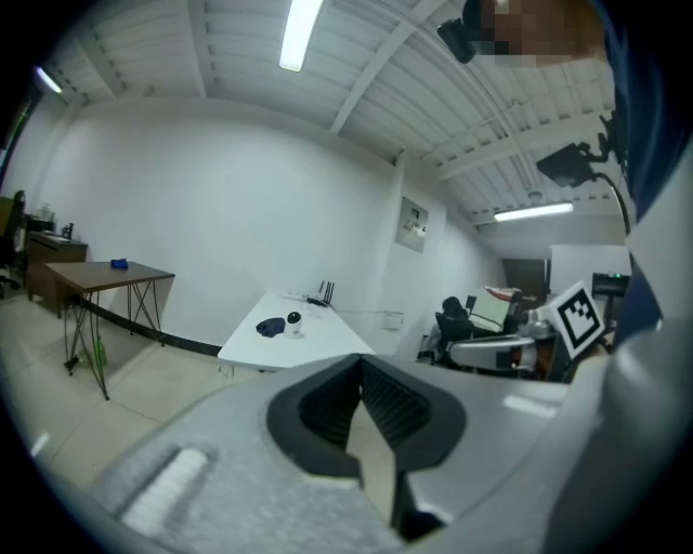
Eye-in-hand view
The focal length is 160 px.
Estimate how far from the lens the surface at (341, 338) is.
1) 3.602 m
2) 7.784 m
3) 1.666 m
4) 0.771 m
4)
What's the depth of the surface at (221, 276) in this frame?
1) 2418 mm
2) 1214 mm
2)
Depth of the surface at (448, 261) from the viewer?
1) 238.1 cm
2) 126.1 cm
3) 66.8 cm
1)
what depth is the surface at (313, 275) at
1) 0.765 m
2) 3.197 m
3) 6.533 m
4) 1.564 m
4)
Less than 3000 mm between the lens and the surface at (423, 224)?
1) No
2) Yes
2)
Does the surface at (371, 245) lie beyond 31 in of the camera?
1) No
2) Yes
2)
